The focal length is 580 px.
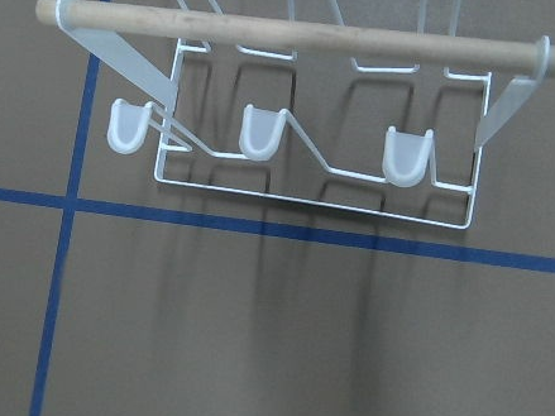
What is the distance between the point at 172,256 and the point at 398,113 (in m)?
0.197

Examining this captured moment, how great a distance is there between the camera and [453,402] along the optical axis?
0.402m

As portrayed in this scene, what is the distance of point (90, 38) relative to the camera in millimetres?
301

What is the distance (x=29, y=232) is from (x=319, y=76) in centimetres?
25.8

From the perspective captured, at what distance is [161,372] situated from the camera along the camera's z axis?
17.16 inches

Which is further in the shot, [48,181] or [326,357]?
[48,181]

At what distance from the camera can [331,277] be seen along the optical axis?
42.1 cm

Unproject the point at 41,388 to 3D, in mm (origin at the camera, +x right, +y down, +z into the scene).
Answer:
(-181, 138, 451)

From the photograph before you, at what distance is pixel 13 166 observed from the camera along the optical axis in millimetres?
468

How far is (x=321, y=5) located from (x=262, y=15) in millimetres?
46

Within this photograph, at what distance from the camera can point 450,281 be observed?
407 millimetres

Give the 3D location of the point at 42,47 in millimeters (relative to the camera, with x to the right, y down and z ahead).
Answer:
(-194, -133, 471)

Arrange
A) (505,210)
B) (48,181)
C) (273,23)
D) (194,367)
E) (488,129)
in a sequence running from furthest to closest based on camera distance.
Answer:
(48,181)
(194,367)
(505,210)
(488,129)
(273,23)

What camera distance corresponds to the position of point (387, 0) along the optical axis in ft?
1.400

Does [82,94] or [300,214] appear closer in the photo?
[300,214]

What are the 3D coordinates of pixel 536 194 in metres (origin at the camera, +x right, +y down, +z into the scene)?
(0.175, -0.010, 0.402)

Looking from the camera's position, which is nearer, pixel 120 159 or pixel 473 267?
pixel 473 267

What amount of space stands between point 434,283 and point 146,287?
210mm

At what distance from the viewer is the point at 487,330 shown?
0.402 meters

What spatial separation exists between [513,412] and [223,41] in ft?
1.005

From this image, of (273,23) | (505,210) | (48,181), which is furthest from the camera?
(48,181)

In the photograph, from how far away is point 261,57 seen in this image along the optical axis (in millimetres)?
436

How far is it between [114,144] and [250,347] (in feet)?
0.669
